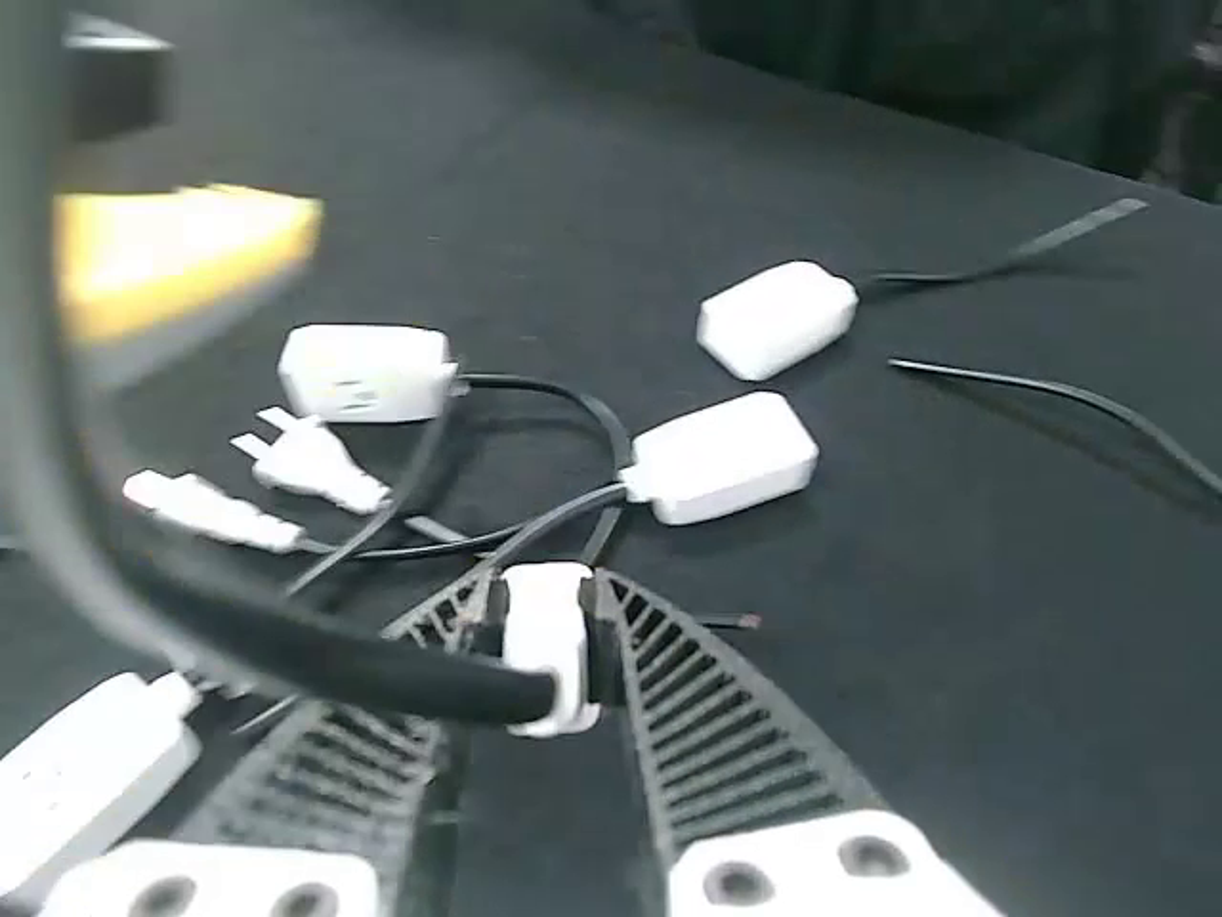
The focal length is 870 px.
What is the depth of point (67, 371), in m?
0.060
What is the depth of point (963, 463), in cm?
27.8
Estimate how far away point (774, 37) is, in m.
0.437
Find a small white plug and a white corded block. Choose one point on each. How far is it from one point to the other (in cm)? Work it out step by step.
Small white plug: at (193, 505), depth ~ 27.1 cm
White corded block: at (778, 316), depth ~ 29.6 cm
Offset across the image ~ 19.7 cm
Depth offset = 29.6 - 27.1 = 2.5 cm
Total distance = sqrt(offset across the image**2 + depth offset**2) = sqrt(19.7**2 + 2.5**2) = 19.9 cm
